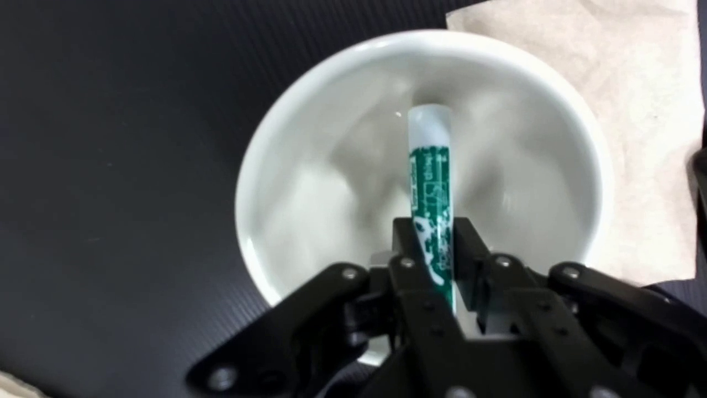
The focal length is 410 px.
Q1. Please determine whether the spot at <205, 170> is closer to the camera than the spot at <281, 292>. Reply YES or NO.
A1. NO.

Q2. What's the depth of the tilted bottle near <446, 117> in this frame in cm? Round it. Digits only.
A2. Not found.

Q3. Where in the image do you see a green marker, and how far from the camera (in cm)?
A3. <431, 182>, 16 cm

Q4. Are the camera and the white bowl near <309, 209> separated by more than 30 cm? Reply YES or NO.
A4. NO.

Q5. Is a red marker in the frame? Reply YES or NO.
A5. NO.

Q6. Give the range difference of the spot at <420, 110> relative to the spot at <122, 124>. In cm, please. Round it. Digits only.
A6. -3

